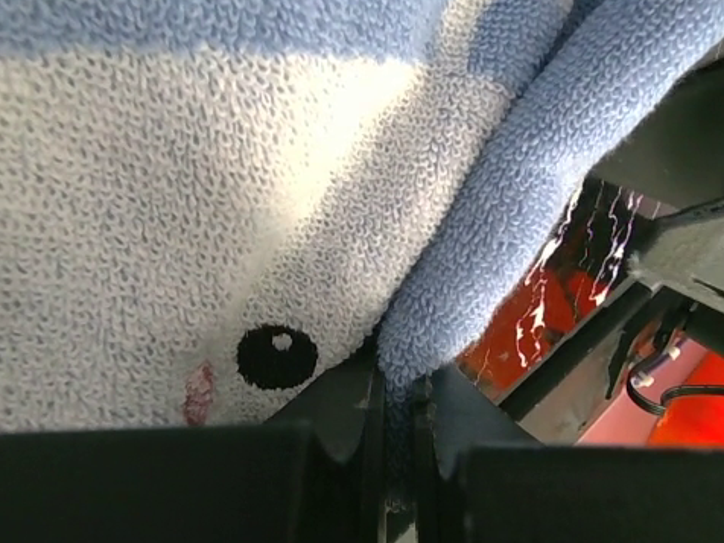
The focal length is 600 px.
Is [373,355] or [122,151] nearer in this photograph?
[122,151]

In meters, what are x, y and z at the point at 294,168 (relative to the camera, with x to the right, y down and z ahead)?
(-0.011, -0.016, 0.094)

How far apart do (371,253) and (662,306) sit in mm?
324

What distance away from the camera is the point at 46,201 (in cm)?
7.7

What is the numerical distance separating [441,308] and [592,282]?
18.9 centimetres

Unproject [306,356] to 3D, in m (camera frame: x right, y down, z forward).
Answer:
(-0.010, 0.015, 0.110)

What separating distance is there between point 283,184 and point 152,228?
0.021 meters

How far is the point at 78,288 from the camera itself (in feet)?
0.275

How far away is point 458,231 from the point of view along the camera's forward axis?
0.110 meters

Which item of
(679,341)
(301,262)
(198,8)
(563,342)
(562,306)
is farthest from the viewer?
(679,341)

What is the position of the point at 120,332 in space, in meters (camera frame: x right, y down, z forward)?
(-0.035, 0.009, 0.090)

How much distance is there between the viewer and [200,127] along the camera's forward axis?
8.2cm

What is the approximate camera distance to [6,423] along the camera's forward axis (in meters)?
0.085

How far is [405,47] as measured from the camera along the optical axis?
99 millimetres

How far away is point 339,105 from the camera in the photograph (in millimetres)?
95

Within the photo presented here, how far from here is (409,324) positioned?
0.365 ft

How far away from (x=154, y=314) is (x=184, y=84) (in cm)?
3.4

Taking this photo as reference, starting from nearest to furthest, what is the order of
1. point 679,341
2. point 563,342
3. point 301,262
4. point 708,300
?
1. point 301,262
2. point 708,300
3. point 563,342
4. point 679,341

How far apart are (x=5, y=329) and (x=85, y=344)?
1.1 centimetres

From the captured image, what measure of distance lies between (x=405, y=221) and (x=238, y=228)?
0.031 m

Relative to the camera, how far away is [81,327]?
86mm

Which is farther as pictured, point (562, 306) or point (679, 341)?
point (679, 341)

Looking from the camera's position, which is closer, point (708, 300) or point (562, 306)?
point (708, 300)
